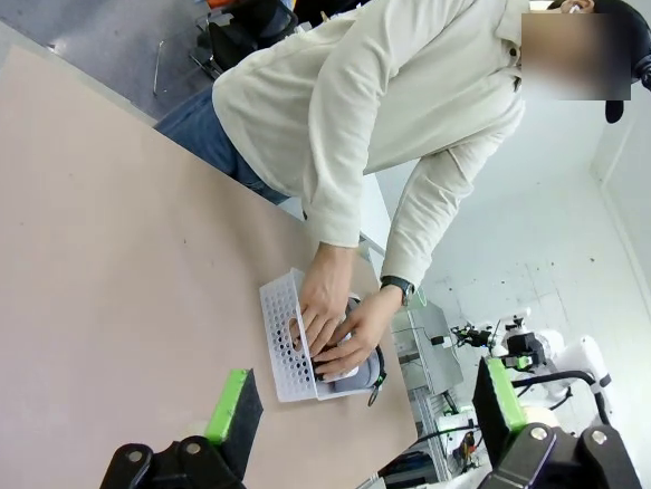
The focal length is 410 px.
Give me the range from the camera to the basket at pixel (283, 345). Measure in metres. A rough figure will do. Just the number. 0.62
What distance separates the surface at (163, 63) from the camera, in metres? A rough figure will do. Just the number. 2.22
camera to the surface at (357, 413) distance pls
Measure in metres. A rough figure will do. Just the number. 0.82
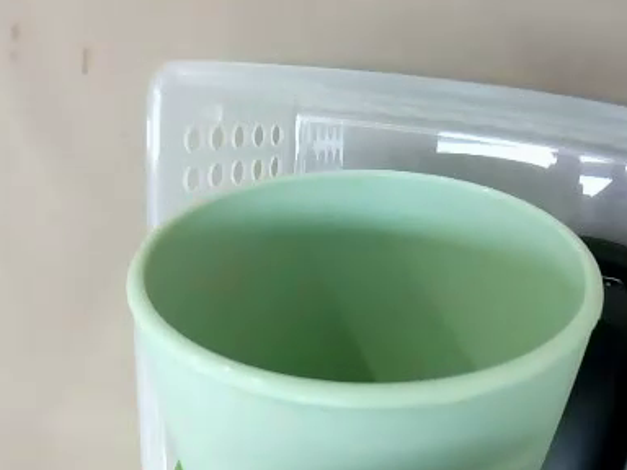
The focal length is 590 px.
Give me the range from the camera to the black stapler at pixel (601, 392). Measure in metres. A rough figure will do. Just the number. 0.14
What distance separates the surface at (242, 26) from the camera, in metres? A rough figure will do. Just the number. 0.23
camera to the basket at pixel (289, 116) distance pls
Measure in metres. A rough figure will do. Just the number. 0.22
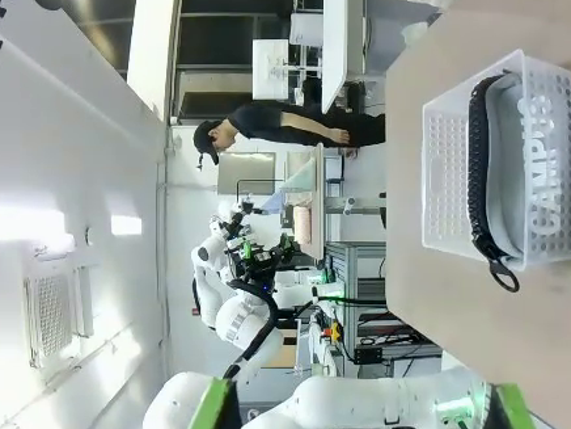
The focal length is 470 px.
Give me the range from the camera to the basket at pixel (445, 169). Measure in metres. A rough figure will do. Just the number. 0.66
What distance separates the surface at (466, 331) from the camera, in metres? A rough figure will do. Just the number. 0.67
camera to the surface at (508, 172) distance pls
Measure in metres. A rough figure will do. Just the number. 0.43
